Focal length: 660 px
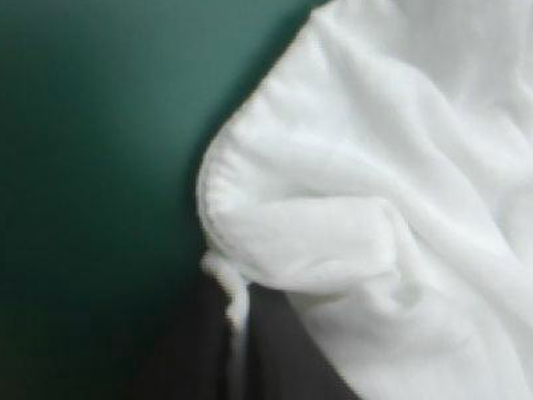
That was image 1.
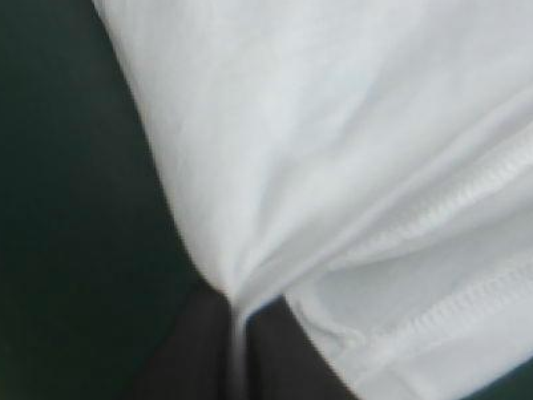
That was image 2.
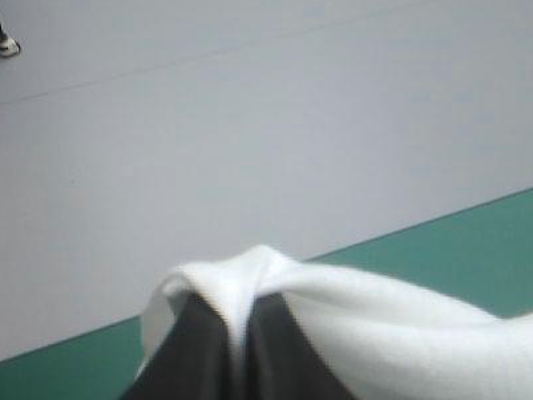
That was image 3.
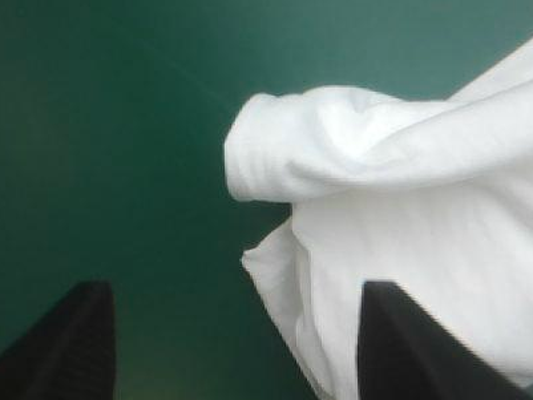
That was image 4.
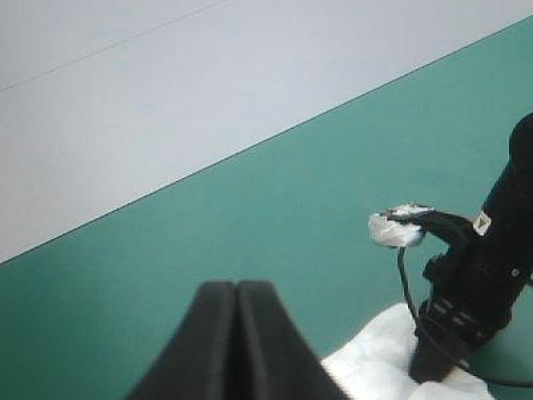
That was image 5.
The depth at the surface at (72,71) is 2356 mm.
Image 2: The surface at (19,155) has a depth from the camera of 313 mm.
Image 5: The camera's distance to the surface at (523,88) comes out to 830 mm.
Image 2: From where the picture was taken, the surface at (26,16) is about 317 mm away.
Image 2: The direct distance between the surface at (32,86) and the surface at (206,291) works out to 241 mm.
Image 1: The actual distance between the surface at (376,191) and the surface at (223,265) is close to 31 mm.
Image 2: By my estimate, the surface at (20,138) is 313 mm from the camera.
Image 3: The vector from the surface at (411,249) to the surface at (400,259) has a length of 18 mm.
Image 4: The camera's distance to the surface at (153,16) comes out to 311 mm.
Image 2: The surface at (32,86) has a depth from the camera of 316 mm.
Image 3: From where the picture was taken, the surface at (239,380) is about 109 mm away.
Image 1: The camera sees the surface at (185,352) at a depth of 91 mm.
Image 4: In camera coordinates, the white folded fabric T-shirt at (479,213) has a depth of 271 mm.
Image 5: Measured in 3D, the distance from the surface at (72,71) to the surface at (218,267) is 1860 mm.
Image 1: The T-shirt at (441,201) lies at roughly 124 mm from the camera.
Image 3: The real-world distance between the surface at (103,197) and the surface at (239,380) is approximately 1785 mm.
